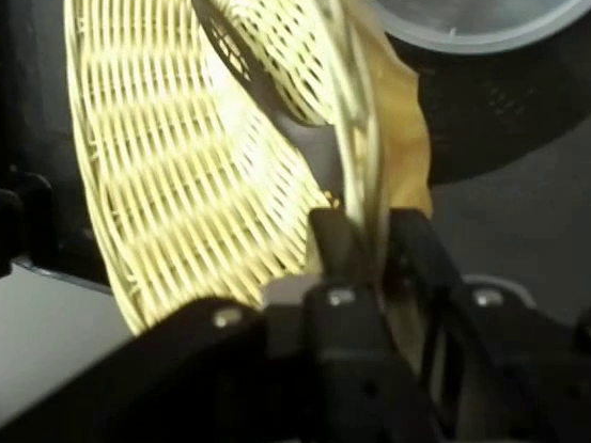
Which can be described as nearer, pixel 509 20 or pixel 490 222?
pixel 509 20

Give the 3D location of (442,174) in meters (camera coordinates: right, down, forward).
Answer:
(0.060, -0.020, 0.328)

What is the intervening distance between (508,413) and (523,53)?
21.6cm

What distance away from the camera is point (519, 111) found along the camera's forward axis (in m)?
0.30

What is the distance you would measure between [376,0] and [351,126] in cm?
16.5

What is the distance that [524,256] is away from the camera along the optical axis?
0.33 meters

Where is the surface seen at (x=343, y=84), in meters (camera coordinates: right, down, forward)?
(0.009, -0.027, 0.156)

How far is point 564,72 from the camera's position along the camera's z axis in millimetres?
292

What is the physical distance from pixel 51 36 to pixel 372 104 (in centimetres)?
28.3

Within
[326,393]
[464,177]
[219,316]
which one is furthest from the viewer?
[464,177]

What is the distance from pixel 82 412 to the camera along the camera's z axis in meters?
0.10

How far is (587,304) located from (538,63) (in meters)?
0.10

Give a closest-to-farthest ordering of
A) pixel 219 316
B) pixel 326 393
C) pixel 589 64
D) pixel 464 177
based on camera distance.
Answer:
pixel 326 393
pixel 219 316
pixel 589 64
pixel 464 177

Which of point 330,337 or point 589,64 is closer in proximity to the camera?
point 330,337

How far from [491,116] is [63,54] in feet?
0.70

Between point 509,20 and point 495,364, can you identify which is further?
point 509,20

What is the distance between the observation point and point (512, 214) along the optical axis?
0.32m

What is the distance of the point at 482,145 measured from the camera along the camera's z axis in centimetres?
31.6

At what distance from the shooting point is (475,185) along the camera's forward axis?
1.062 feet

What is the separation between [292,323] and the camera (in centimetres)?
12.8

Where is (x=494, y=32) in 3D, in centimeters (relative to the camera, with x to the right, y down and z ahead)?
(7.2, -7.0, 29.1)

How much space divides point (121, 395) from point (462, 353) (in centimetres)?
5.5

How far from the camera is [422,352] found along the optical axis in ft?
0.47
